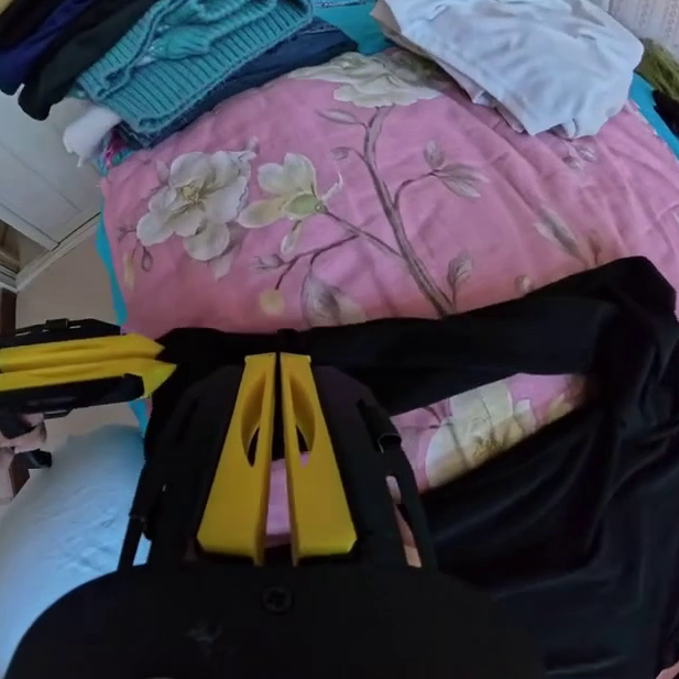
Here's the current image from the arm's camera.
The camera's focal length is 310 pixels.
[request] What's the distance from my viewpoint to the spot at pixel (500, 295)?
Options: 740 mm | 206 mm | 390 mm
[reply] 206 mm
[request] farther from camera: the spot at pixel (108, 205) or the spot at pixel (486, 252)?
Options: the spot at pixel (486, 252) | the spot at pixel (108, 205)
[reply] the spot at pixel (108, 205)
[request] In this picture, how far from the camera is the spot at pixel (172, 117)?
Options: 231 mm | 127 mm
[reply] 231 mm
